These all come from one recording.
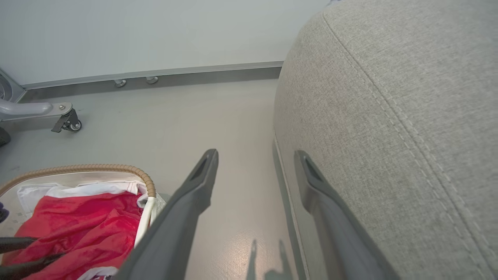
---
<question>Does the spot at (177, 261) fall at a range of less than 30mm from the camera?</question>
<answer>no</answer>
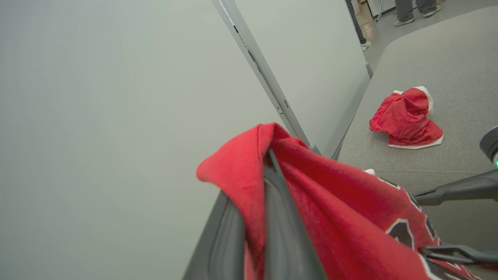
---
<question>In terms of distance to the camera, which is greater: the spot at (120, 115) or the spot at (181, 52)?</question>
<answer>The spot at (181, 52) is further.</answer>
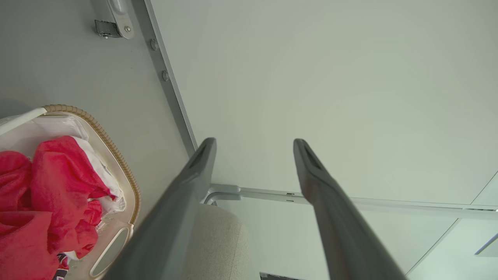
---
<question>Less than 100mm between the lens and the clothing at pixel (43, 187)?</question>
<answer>no</answer>
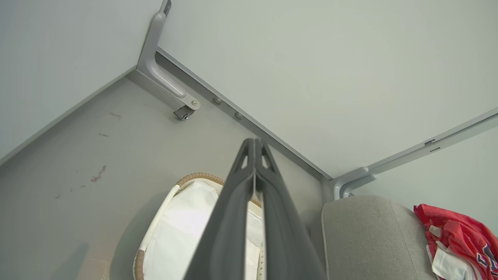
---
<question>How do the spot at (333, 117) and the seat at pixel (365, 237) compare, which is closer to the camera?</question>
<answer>Pretty sure it's the seat at pixel (365, 237).</answer>
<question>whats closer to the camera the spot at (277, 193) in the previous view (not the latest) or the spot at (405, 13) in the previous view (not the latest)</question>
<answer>Should be the spot at (405, 13) in the previous view (not the latest).</answer>
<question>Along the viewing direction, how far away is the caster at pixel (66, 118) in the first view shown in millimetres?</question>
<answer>I'd estimate 516mm.</answer>
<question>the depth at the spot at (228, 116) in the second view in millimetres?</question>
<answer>616mm.</answer>
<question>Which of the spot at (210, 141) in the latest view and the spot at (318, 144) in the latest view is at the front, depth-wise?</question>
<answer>The spot at (210, 141) in the latest view.</answer>
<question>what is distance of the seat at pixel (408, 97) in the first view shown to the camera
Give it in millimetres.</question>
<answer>Approximately 131mm.</answer>
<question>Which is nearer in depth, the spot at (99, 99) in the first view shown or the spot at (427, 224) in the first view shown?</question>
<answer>That would be the spot at (427, 224) in the first view shown.</answer>
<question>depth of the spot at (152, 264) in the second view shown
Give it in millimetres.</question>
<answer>The camera is 447mm from the spot at (152, 264) in the second view shown.</answer>
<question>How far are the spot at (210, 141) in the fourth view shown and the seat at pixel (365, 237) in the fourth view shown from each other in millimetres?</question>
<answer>Around 549mm, point to point.</answer>
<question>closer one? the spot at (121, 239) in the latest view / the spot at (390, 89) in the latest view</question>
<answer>The spot at (121, 239) in the latest view is nearer the lens.</answer>
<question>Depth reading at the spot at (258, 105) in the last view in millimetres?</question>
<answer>Approximately 713mm.</answer>
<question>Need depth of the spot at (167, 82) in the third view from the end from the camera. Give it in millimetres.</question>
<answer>488mm.</answer>
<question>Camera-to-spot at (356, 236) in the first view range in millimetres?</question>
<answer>That's 59mm.</answer>
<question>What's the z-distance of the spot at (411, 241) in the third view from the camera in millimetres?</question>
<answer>That's 893mm.</answer>
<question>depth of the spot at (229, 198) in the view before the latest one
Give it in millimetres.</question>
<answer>995mm or so.</answer>
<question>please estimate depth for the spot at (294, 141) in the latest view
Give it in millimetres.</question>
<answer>Estimated at 799mm.</answer>
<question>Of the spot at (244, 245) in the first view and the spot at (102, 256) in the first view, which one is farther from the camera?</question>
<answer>The spot at (244, 245) in the first view is the more distant one.</answer>
